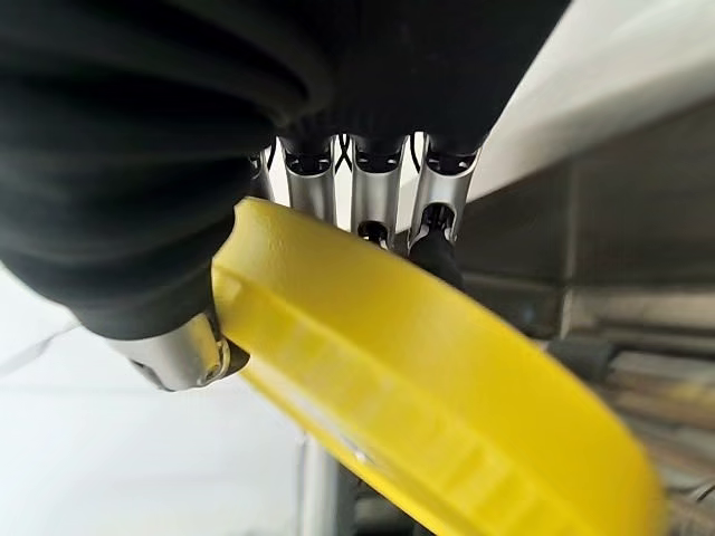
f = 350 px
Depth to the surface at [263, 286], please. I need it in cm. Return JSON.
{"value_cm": 7.8}

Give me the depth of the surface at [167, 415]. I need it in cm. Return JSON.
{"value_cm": 37.0}

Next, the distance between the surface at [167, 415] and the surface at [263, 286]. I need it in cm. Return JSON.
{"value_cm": 36.1}

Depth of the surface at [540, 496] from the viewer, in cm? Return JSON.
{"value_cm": 6.3}

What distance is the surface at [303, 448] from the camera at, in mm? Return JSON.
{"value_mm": 406}

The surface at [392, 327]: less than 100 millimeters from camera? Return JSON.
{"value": true}

